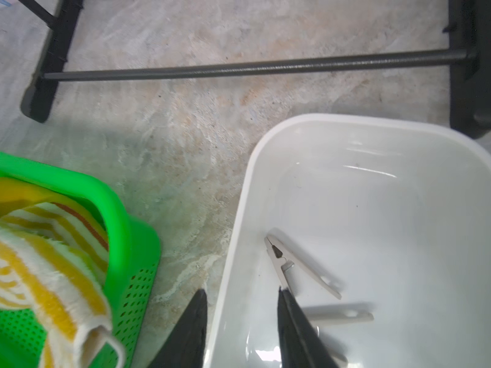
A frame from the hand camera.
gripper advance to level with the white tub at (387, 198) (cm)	10.4
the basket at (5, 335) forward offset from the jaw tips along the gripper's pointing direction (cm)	9.3
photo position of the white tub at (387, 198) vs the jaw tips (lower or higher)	higher
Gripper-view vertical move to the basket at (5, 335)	down
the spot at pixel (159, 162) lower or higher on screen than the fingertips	higher
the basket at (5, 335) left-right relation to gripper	left
